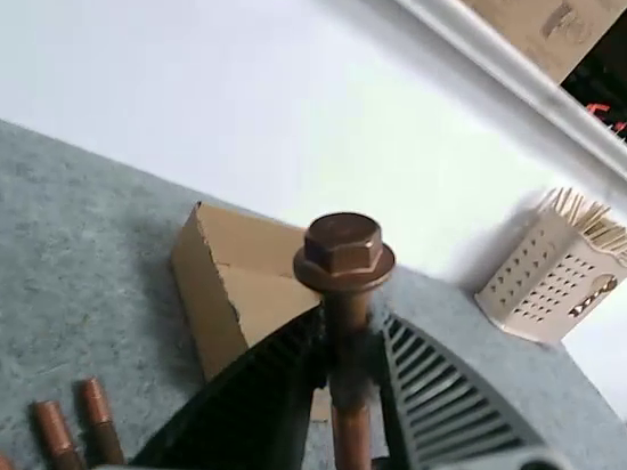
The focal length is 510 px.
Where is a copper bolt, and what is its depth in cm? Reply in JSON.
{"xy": [345, 314], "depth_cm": 11.1}
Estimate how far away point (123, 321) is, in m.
0.307
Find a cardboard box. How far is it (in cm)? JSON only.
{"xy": [234, 280], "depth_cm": 40.8}
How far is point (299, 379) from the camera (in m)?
0.104
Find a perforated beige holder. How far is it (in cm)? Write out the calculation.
Location: (559, 274)
Opposite edges: (515, 334), (587, 240)
Size in the image = √((587 - 515)² + (334 - 240)²) = 118 px
Physical size ≈ 15.7 cm
Distance = focal length × physical size / size in the image = 510 × 15.7 / 118 = 67.9 cm
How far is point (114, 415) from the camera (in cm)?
25.6
